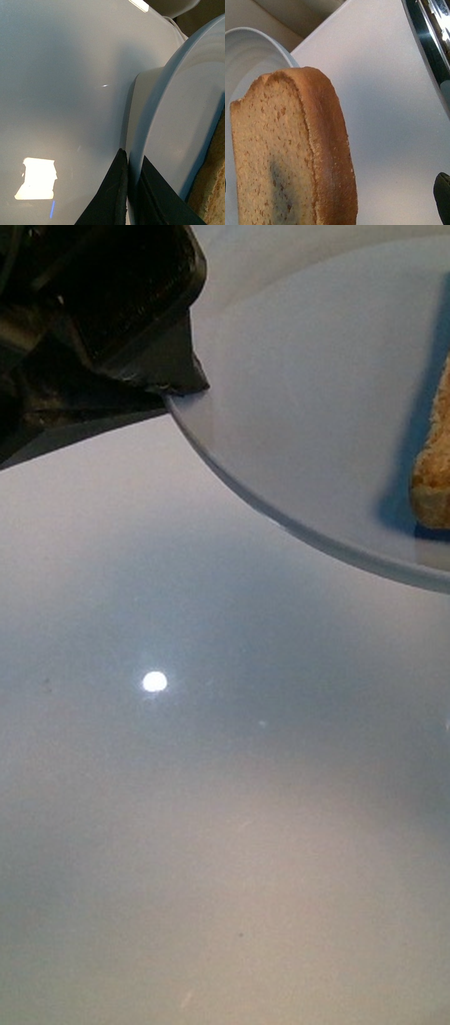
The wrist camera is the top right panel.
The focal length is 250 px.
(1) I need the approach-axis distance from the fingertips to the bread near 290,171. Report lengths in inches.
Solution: 0.5 in.
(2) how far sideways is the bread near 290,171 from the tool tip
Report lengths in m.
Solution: Left by 0.016 m.
